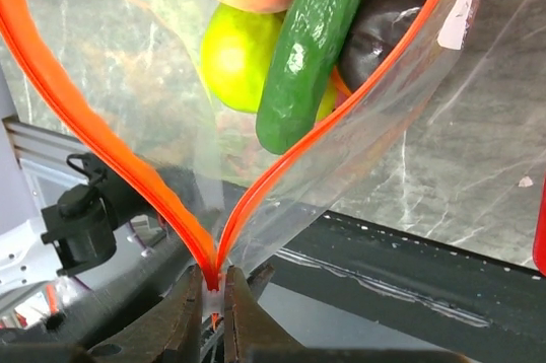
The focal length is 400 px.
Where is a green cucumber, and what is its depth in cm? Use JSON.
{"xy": [321, 12], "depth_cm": 16.7}
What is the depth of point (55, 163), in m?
0.65
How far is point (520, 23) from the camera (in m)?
0.25
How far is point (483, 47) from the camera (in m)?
0.27
